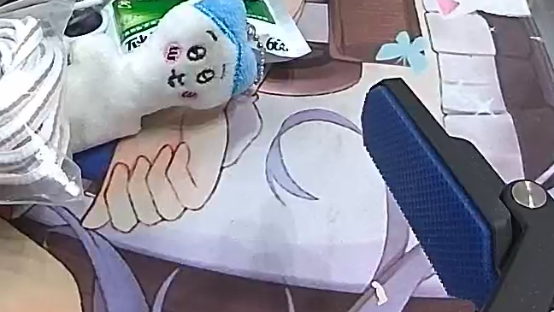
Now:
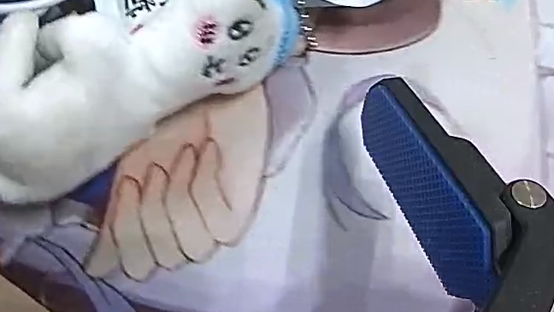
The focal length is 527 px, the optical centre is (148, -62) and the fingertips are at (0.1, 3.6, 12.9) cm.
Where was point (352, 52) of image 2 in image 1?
[292, 95]
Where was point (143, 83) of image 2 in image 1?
[125, 84]
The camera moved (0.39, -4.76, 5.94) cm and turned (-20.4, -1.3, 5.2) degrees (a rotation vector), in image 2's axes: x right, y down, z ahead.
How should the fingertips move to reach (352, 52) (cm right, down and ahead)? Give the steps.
In image 1: (292, 95)
Lens distortion: noticeable, but triangulation still works here
Corrected for the turn = (292, 95) rotated by (20.4, 1.3, -5.2) degrees = (305, -110)
Disparity in y = -110 − 52 = -162 px
Pixels from centre = -110 − (-62) = -48 px
Depth = (focal length × move down − pixels from centre × move ahead) / disparity = (527 × (-4.76) − (-48) × 5.94) / (-162) = (-2508.52 − (-285.12)) / (-162) = -2223.4 / (-162) = 13.7 cm
Right of the camera ≈ 5.7 cm
Down from the camera ≈ 3.2 cm
From the fingertips = (right, down, depth) − fingertips = (5.7, 3.2, 13.7) − (0.1, 3.6, 12.9) = (5.6, -0.4, 0.8) cm
Between the fingers? no
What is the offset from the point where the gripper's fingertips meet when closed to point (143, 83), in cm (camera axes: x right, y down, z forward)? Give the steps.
In image 1: (125, 84)
Lens distortion: small
Corrected for the turn = (125, 84) rotated by (20.4, 1.3, -5.2) degrees = (142, -106)
Disparity in y = -106 − 83 = -189 px
Pixels from centre = -106 − (-62) = -44 px
Depth = (focal length × move down − pixels from centre × move ahead) / disparity = (527 × (-4.76) − (-44) × 5.94) / (-189) = (-2508.52 − (-261.36)) / (-189) = -2247.16 / (-189) = 11.9 cm
Right of the camera = (x − centre x) × depth / focal length = (143 − 148) × 11.9 / 527 = -0.1 cm
Down from the camera = (y − centre y) × depth / focal length = (83 − (-62)) × 11.9 / 527 = 3.3 cm
From the fingertips = (right, down, depth) − fingertips = (-0.1, 3.3, 11.9) − (0.1, 3.6, 12.9) = (-0.2, -0.3, -1.0) cm
Between the fingers? yes
